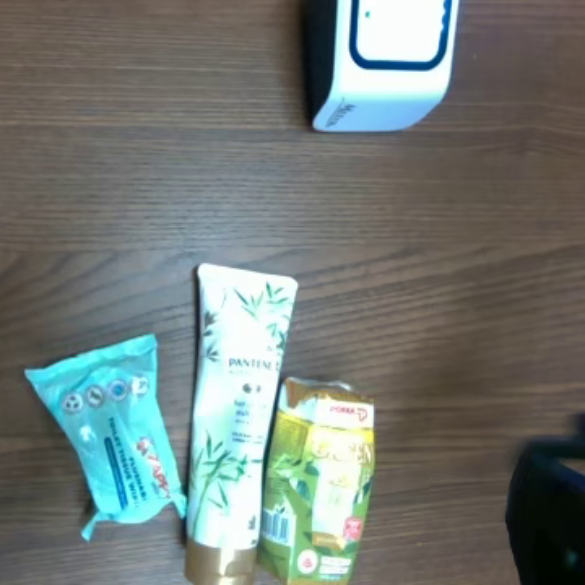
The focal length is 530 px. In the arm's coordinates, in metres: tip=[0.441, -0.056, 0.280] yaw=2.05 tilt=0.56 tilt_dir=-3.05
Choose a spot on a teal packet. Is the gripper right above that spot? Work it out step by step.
Teal packet: at (96, 389)
Spot straight below the gripper: (130, 366)
Offset right in the picture ≈ -0.022 m
Offset up in the picture ≈ -0.014 m
Picture right, in the arm's axes = (cos(yaw), sin(yaw)) = (cos(2.05), sin(2.05)) = (-0.461, 0.887)
Picture up, in the arm's axes = (-sin(yaw), cos(yaw)) = (-0.887, -0.461)
Move = offset right · picture right + offset up · picture up = -0.022 · (-0.461, 0.887) + (-0.014) · (-0.887, -0.461) = (0.023, -0.013) m
New position = tip + move = (0.441, -0.056) + (0.023, -0.013) = (0.464, -0.069) m
Distance to move = √(0.023² + (-0.013)²) = 0.026 m
Lined up (within 0.02 m)? 0.026 ≥ 0.02, so no
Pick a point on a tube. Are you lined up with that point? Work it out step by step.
Tube: at (244, 298)
Spot straight below the gripper: (130, 366)
Offset right in the picture ≈ 0.078 m
Offset up in the picture ≈ 0.048 m
Picture right, in the arm's axes = (cos(yaw), sin(yaw)) = (cos(2.05), sin(2.05)) = (-0.461, 0.887)
Picture up, in the arm's axes = (-sin(yaw), cos(yaw)) = (-0.887, -0.461)
Move = offset right · picture right + offset up · picture up = 0.078 · (-0.461, 0.887) + 0.048 · (-0.887, -0.461) = (-0.079, 0.047) m
New position = tip + move = (0.441, -0.056) + (-0.079, 0.047) = (0.362, -0.009) m
Distance to move = √((-0.079)² + 0.047²) = 0.092 m
Lined up (within 0.02 m)? 0.092 ≥ 0.02, so no
